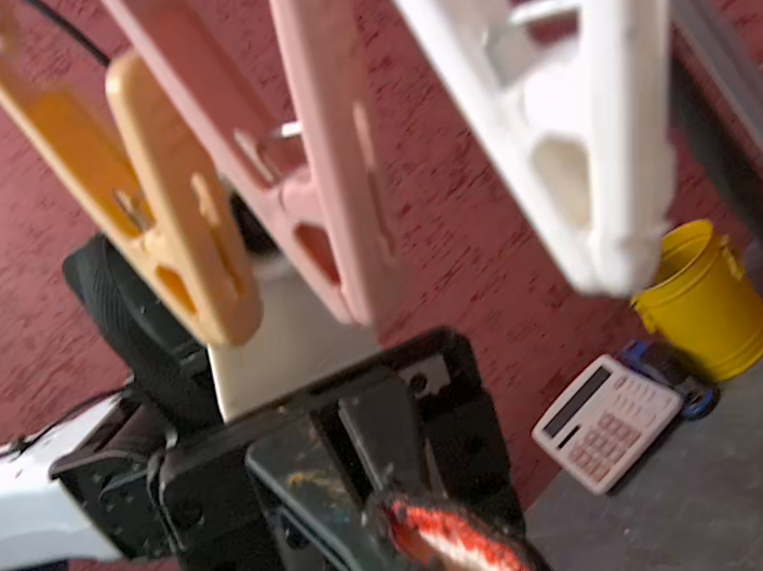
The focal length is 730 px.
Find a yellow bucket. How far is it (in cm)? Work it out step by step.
Pixel: (705, 310)
Edge pixels: (655, 334), (746, 277)
Size in the image = √((746 - 655)² + (334 - 277)²) = 107 px
True size ≈ 9.7 cm
Distance from the camera = focal length × true size / size in the image = 730 × 9.7 / 107 = 66.2 cm
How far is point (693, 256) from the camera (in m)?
0.731
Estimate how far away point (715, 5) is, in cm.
86.7
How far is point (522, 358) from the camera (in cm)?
84.9
